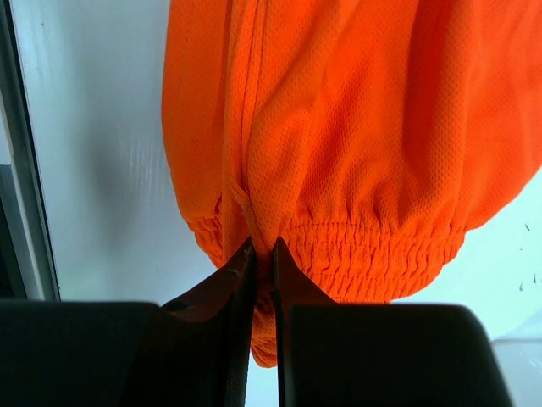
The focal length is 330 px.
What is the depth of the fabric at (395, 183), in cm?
17.3
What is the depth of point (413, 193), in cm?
16.7
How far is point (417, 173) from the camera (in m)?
0.17
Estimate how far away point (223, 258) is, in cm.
16.7
